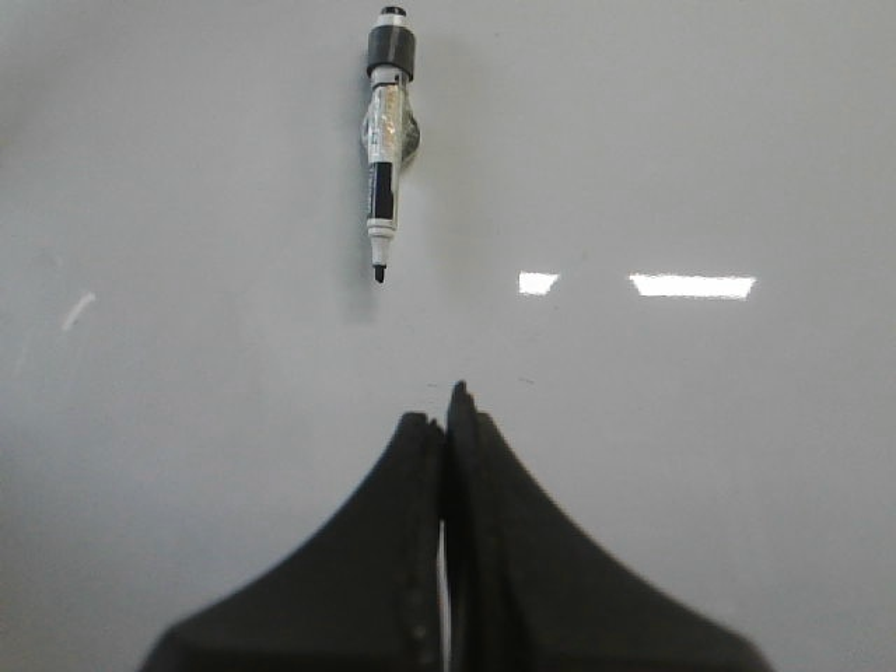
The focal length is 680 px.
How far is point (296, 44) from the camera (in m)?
0.359
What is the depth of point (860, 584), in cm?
34.1
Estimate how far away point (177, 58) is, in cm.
36.2
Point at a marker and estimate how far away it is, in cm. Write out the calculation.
Pixel: (389, 133)
Edge pixels: (363, 144), (417, 144)
Apparent size = 417 - 363 = 54 px
Physical size ~ 2.8 cm
Depth = focal length * physical size / apparent size = 680 * 2.8 / 54 = 35.3 cm
